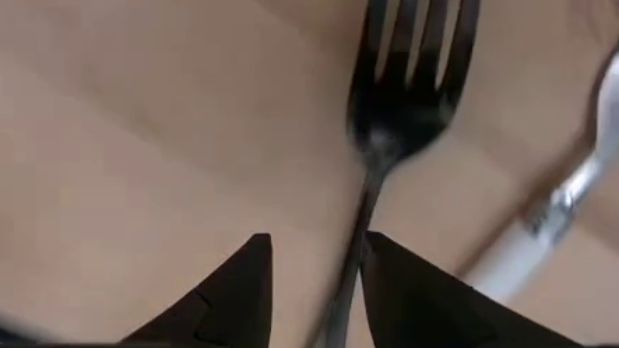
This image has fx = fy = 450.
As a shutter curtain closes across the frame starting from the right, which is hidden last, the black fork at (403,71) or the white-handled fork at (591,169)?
The black fork.
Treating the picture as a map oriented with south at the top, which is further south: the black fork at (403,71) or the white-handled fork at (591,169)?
The black fork.
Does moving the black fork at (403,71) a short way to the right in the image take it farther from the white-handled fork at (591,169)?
No.
